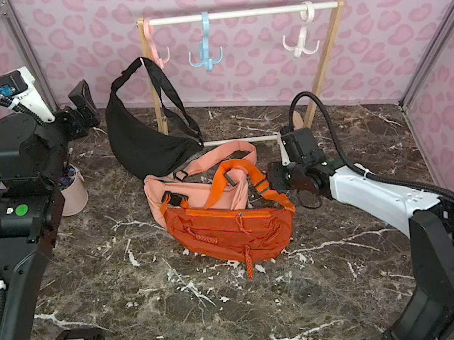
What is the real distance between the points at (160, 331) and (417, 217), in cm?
58.4
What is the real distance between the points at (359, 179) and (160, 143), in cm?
53.8
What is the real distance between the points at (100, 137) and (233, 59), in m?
0.478
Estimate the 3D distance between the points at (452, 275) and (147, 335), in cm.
60.6
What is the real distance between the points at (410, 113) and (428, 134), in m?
0.124
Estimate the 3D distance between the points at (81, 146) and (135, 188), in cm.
23.6
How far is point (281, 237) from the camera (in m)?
0.886
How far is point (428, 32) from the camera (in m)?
1.071
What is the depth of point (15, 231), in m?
0.464
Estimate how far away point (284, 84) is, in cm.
121.8
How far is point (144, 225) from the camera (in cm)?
96.2
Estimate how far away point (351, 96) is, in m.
1.256
